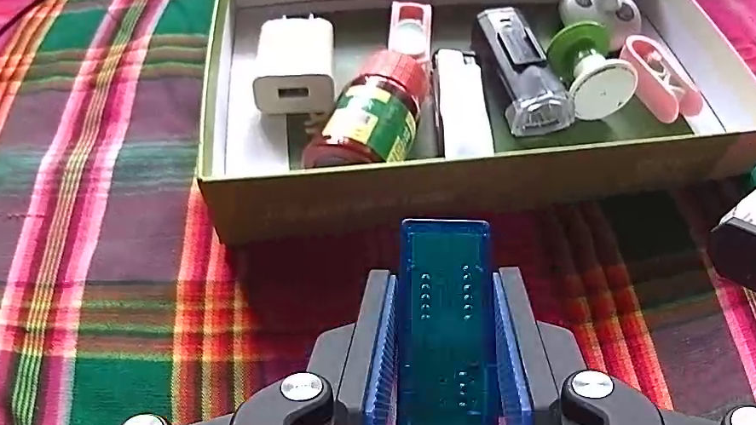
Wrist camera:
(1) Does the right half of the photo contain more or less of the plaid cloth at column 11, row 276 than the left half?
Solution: less
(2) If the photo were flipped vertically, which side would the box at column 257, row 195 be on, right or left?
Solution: left
